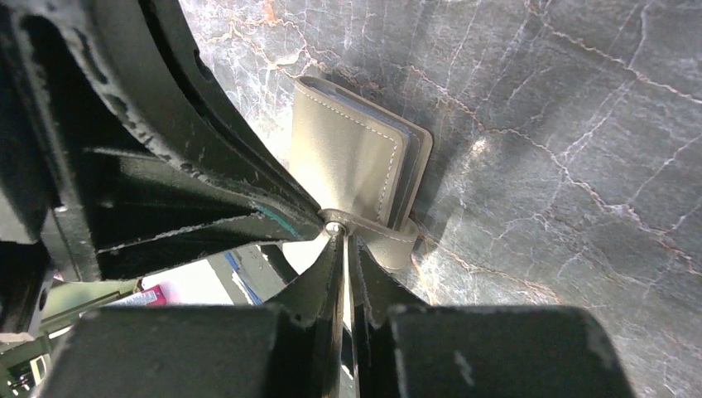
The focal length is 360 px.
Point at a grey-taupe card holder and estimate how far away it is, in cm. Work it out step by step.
Pixel: (359, 153)
Endpoints: (327, 219), (383, 110)
Span in pixels = sqrt((383 - 327)^2 + (219 - 110)^2) = 123 px
Actual span: about 4.9 cm
Depth = focal length * actual span / span in pixels = 360 * 4.9 / 123 = 14.3 cm
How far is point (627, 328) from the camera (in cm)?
10.9
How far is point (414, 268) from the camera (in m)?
0.170
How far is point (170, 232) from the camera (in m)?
0.108
